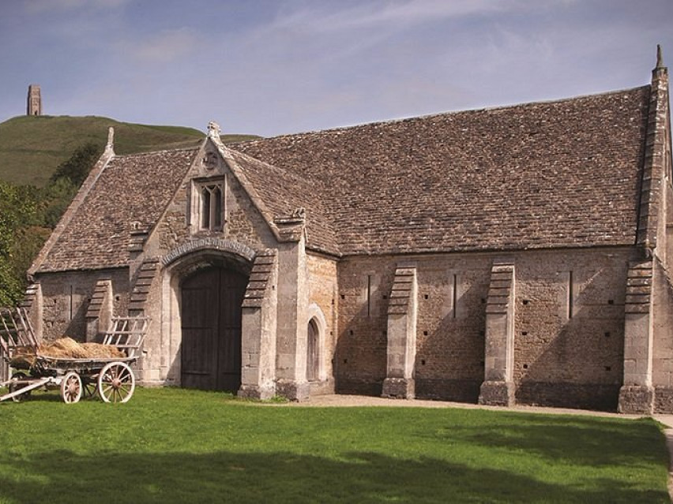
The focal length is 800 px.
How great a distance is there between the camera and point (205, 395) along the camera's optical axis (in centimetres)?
2578

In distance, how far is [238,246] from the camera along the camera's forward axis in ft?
88.2

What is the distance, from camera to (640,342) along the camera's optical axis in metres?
24.2

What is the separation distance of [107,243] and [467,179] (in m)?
15.6

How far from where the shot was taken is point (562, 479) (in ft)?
41.4

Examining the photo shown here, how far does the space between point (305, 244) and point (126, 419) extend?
33.6 feet

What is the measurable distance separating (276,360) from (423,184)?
9.18 metres

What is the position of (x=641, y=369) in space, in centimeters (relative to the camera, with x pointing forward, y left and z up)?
(2422, -922, -356)

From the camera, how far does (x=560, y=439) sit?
1690cm

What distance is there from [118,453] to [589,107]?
22.8 meters

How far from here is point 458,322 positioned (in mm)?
27597

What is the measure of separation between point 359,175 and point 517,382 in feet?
35.1

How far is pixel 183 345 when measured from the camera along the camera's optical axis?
94.8 ft

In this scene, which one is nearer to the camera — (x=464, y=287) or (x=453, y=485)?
(x=453, y=485)

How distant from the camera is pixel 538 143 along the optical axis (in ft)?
97.7

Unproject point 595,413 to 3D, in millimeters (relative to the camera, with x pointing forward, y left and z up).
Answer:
(23836, -7721, -4820)

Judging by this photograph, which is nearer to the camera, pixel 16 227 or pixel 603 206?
pixel 603 206

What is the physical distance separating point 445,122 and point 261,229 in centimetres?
1040

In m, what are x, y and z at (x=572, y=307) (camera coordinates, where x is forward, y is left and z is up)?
(25.96, -7.64, -1.79)

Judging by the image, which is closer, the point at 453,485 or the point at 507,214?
the point at 453,485

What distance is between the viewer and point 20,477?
11.8 metres

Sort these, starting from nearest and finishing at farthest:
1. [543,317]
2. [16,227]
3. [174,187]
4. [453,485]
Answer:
[453,485] → [543,317] → [174,187] → [16,227]

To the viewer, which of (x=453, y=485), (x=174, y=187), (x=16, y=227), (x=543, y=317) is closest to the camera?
(x=453, y=485)
